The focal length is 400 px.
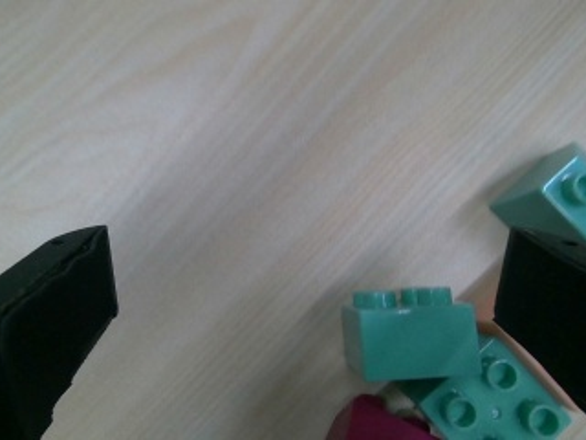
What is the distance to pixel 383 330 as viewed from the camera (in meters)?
0.11

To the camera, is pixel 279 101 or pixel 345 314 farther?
pixel 279 101

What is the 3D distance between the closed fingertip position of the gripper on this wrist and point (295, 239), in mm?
31

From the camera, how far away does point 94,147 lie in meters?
0.15

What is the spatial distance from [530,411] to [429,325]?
4.0 cm

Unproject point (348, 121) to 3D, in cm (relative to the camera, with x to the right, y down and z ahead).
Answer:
(2.1, -3.7, 15.2)

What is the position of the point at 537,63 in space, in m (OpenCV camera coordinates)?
(0.094, -0.061, 0.158)

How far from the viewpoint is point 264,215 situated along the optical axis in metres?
0.15

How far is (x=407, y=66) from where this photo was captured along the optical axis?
15.7cm

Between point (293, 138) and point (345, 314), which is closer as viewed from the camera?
point (345, 314)

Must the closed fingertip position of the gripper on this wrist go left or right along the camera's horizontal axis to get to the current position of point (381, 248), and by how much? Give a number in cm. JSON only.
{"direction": "right", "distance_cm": 2.9}

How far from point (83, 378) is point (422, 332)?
0.374 feet

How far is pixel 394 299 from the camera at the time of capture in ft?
0.37

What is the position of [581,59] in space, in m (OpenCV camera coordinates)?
(0.111, -0.062, 0.159)

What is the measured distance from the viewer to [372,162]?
0.492 ft

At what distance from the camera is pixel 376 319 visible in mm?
109

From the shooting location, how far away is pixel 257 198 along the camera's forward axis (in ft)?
0.48

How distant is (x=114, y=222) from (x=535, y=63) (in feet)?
0.56

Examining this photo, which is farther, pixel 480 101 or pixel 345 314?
pixel 480 101

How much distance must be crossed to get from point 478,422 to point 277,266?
7.7cm

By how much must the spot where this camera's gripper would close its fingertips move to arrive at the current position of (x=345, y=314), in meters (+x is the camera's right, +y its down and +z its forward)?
(0.014, 0.023, 0.016)

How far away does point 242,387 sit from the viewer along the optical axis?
0.14 metres

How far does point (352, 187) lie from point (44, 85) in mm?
127

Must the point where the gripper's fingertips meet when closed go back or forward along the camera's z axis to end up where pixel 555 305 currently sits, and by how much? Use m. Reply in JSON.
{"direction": "back", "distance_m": 0.036}

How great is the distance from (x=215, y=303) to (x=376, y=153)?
8.1 centimetres
